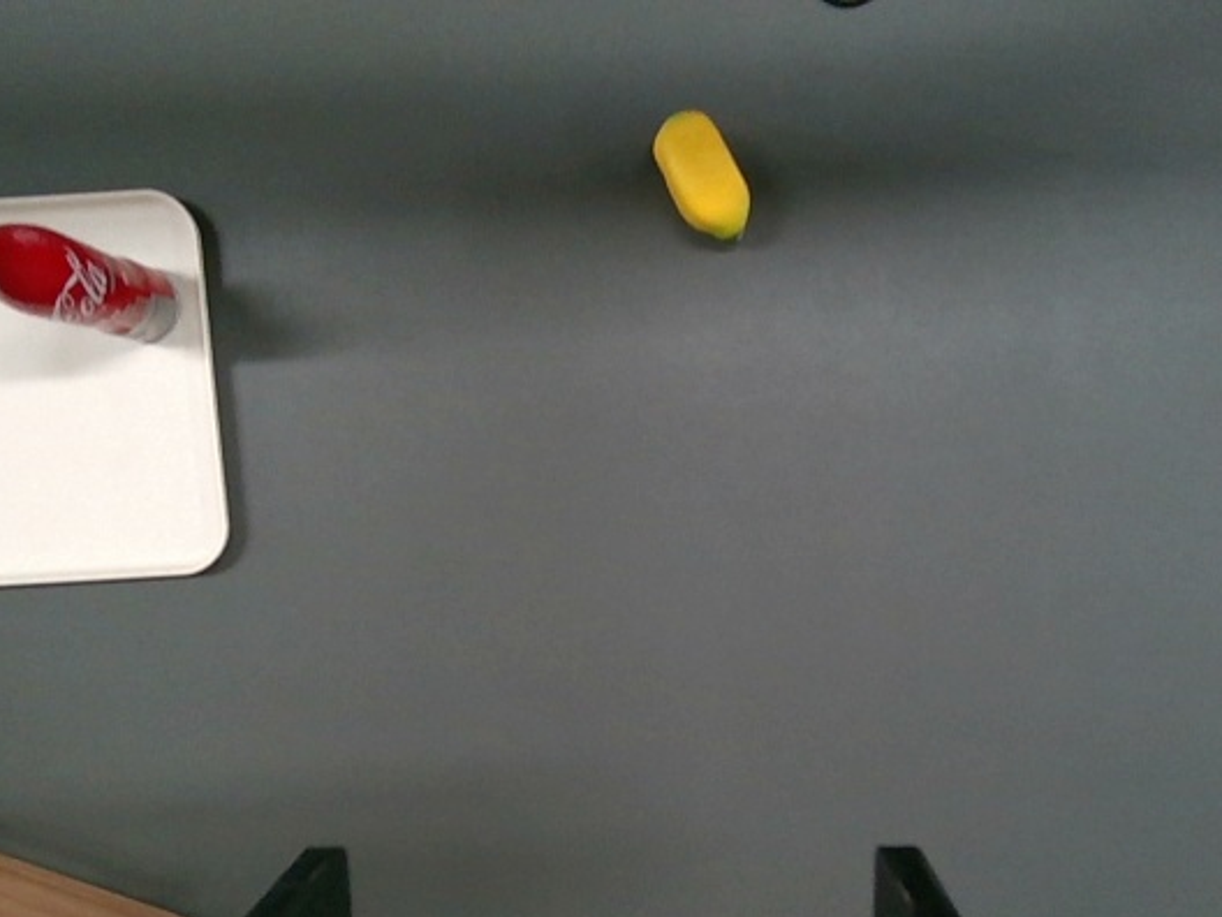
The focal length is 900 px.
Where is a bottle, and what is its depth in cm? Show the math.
Location: (54, 276)
Edges: (28, 314), (52, 229)
Apparent size = √((52 - 28)² + (314 - 229)²) = 88 px
Physical size ≈ 5.1 cm
Depth = focal length · physical size / apparent size = 900 · 5.1 / 88 = 52.2 cm
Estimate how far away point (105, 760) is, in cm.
64.7
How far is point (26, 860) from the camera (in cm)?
65.3
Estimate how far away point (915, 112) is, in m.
0.616
